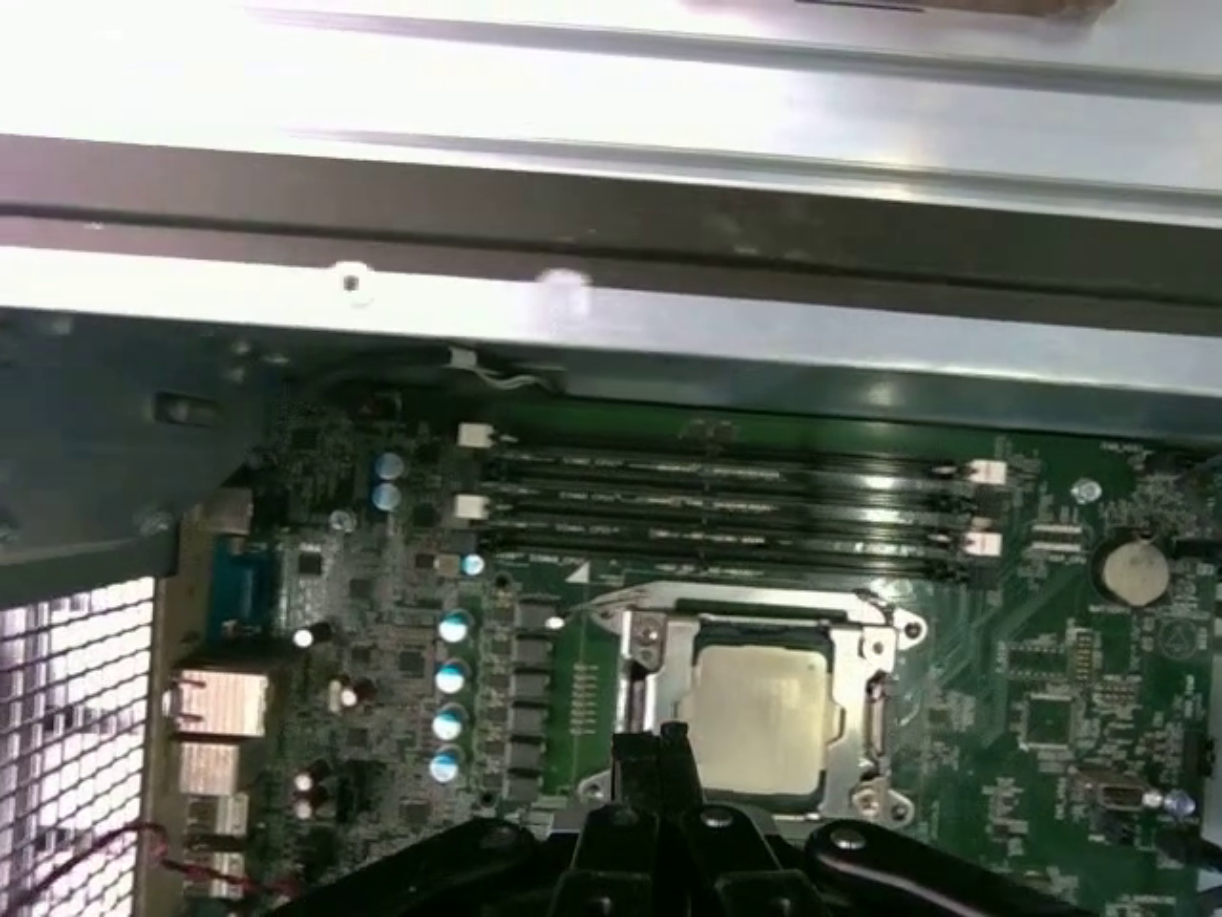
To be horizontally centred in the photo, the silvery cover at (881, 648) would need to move left.
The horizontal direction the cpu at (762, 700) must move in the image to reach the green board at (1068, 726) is right.
